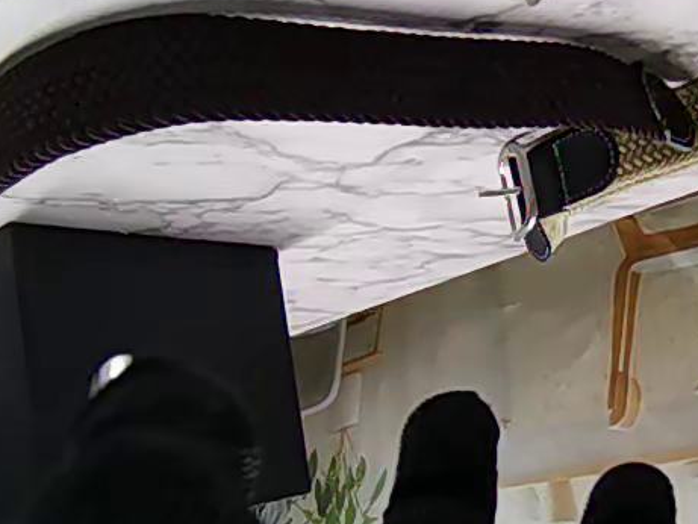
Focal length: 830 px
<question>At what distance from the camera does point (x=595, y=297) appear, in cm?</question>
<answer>It's 74.3 cm away.</answer>
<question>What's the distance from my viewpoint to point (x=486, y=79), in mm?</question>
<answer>About 278 mm from the camera.</answer>
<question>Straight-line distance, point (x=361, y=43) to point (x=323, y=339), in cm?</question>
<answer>approx 75.2 cm</answer>
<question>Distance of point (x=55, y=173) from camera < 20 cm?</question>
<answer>no</answer>
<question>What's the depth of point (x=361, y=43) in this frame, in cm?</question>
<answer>Estimated at 26.8 cm.</answer>
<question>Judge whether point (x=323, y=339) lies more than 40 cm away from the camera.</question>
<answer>yes</answer>
